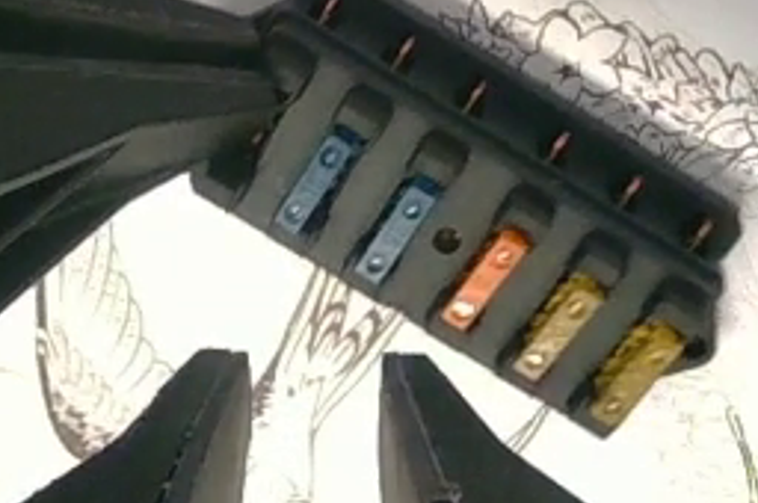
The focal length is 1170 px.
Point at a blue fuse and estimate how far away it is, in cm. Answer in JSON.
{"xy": [336, 155], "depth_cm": 21.0}
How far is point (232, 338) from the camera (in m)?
0.253
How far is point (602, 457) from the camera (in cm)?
24.5
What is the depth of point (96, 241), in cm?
25.1
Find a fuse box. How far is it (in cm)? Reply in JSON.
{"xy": [421, 170], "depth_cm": 21.0}
